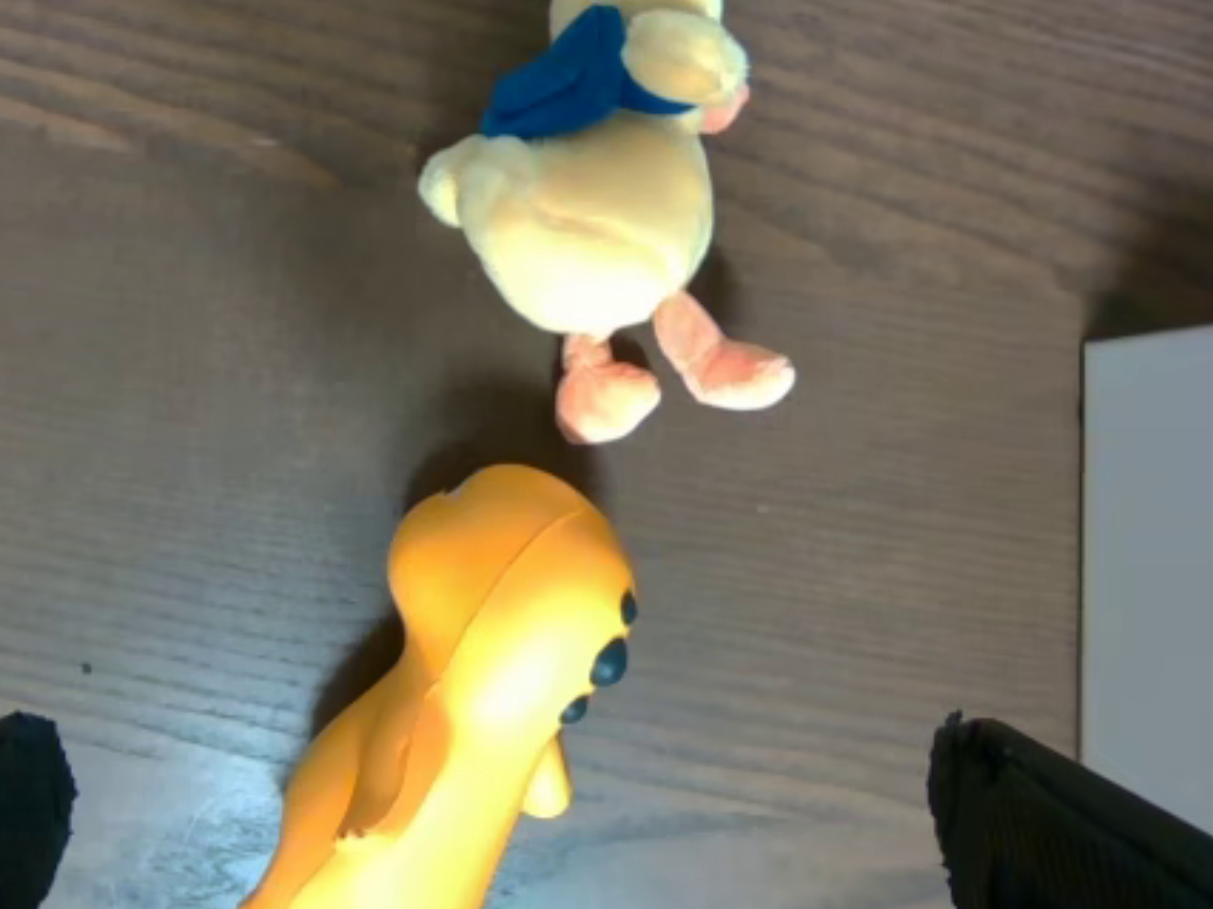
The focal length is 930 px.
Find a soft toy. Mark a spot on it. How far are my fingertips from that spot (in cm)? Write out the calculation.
Where the fingertips would meet: at (482, 768), depth ≈ 9.5 cm
Soft toy: at (576, 183), depth ≈ 23.1 cm
Forward = object depth − fingertip depth = 23.1 − 9.5 = 13.6 cm
Right of the fingertips ≈ 2.2 cm
Down from the fingertips ≈ -9.8 cm
Straight-line distance = √(forward² + right² + down²) = √(13.6² + 2.2² + (-9.8)²) = 16.9 cm
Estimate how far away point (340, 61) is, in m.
0.285
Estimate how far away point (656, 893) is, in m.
0.295
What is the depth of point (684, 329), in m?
0.253
